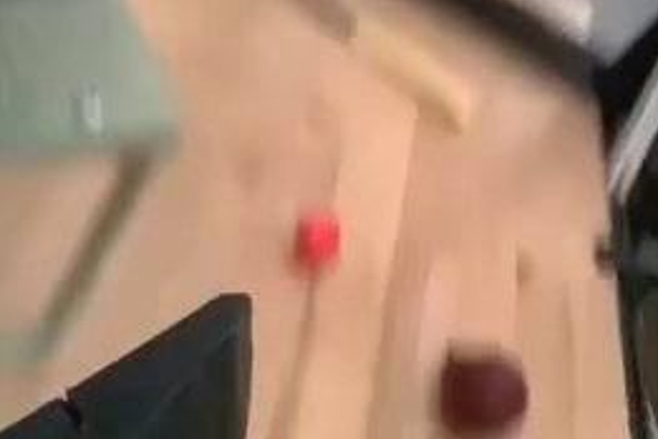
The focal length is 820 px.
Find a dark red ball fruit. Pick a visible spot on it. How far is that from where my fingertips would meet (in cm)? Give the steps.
Where the fingertips would meet: at (442, 319), depth ≈ 11.0 cm
Dark red ball fruit: at (480, 382), depth ≈ 42.8 cm
Ahead = object depth - fingertip depth = 42.8 - 11.0 = 31.8 cm
Right of the fingertips ≈ 5.0 cm
Down from the fingertips ≈ 8.9 cm
Distance = √(ahead² + right² + down²) = √(31.8² + 5.0² + 8.9²) = 33.4 cm
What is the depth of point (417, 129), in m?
0.599
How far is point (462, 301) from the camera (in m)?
0.513
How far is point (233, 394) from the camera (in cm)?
9.4
